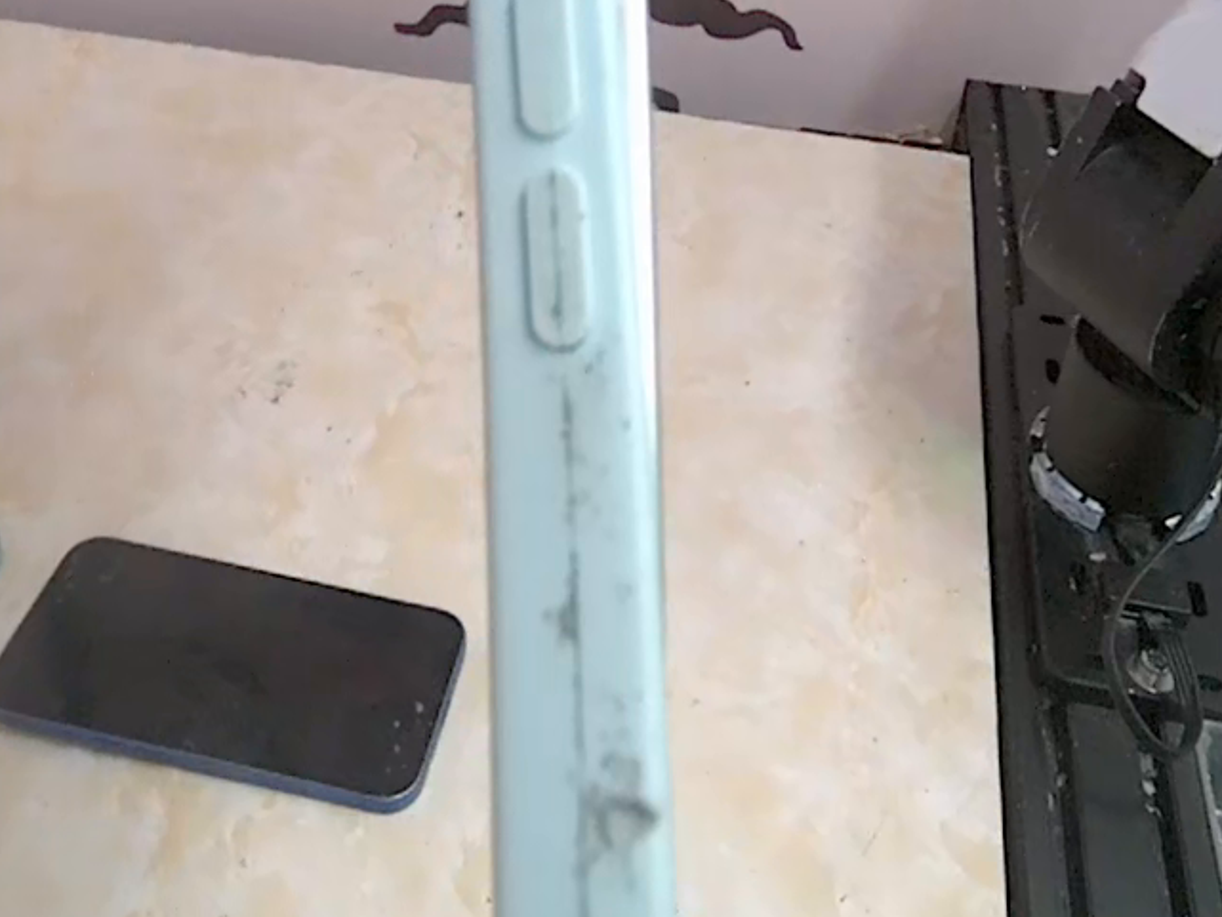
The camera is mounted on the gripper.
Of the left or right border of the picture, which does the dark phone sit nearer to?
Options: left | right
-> left
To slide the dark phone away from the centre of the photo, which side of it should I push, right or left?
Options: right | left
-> right
